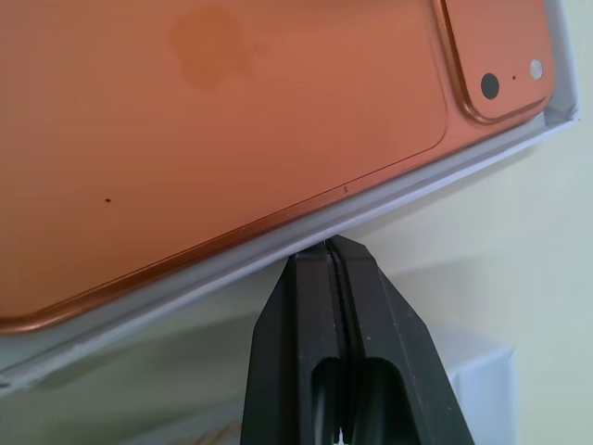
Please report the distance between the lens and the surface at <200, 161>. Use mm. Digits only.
76
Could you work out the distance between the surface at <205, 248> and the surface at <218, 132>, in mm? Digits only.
25
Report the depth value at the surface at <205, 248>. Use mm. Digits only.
77
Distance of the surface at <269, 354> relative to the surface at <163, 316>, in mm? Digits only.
27
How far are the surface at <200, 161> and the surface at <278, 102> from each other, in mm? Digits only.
22
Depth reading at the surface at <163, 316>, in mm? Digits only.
76
